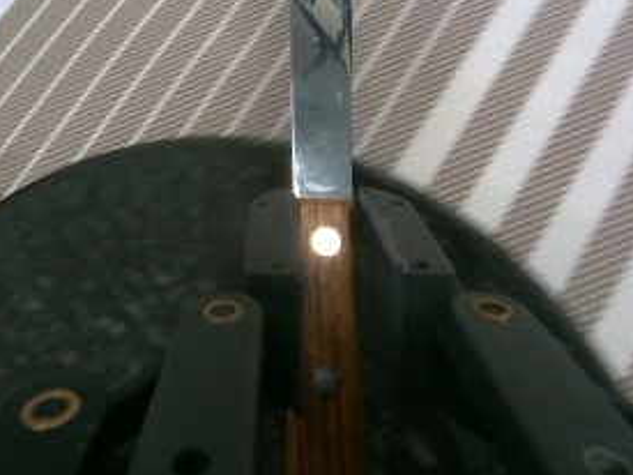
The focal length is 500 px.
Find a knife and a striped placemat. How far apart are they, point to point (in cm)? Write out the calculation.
Knife: at (325, 453), depth ~ 8.3 cm
Striped placemat: at (562, 42), depth ~ 15.5 cm
Difference across the image ~ 12.3 cm
Depth difference = 15.5 - 8.3 = 7.2 cm
Total distance = sqrt(difference across the image**2 + depth difference**2) = sqrt(12.3**2 + 7.2**2) = 14.3 cm
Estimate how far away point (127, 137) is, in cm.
16.4
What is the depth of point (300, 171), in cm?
10.0
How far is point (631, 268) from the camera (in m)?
0.14
